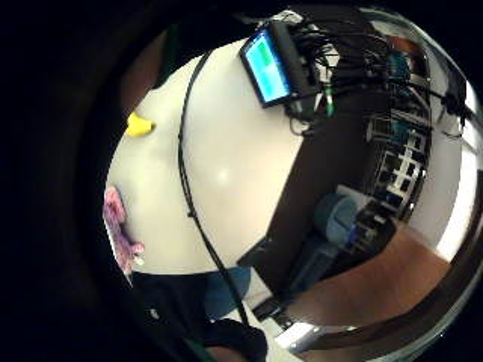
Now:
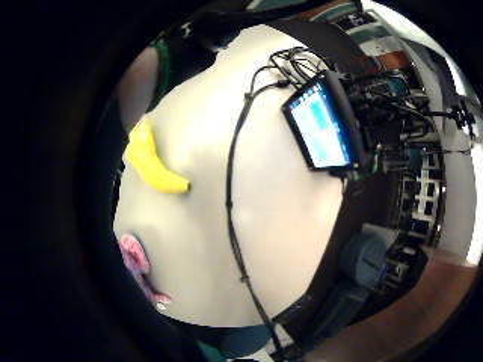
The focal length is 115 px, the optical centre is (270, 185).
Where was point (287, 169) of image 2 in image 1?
[240, 106]
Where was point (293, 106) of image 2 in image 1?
[246, 50]
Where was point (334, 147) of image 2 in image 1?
[276, 79]
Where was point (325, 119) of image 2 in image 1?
[268, 56]
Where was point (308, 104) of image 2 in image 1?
[257, 46]
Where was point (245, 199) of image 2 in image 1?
[198, 133]
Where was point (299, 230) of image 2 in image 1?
[254, 165]
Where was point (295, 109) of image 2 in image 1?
[247, 52]
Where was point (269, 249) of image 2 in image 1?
[224, 182]
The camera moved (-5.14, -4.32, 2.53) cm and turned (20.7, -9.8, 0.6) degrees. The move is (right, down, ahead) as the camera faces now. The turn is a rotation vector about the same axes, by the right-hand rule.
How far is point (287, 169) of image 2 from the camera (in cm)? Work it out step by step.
In image 1: (240, 106)
Lens distortion: too large to triangulate
Depth by eye ≈ 20.0 cm
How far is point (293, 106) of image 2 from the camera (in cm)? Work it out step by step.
In image 1: (246, 50)
Lens distortion: too large to triangulate
Depth by eye ≈ 15.2 cm
